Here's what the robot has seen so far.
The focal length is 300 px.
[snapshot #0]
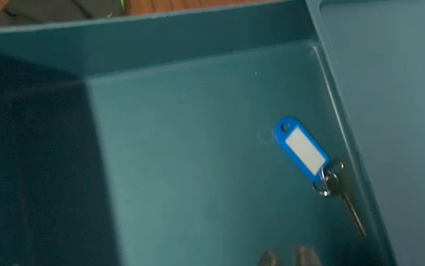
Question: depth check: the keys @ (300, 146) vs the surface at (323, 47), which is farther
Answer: The keys @ (300, 146).

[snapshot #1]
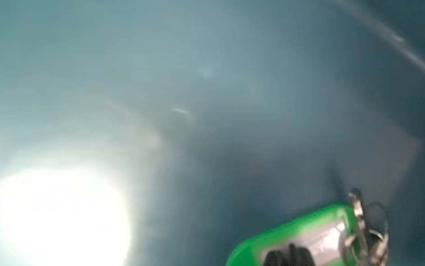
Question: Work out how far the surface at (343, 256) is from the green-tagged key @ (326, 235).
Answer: Approx. 11 millimetres.

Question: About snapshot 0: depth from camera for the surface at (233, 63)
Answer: Approx. 203 millimetres.

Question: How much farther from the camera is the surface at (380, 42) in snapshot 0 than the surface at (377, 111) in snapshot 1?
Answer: 71 millimetres.

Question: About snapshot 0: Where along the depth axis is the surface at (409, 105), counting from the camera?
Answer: Approx. 170 millimetres.

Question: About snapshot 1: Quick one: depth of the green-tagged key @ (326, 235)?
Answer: Approx. 107 millimetres.

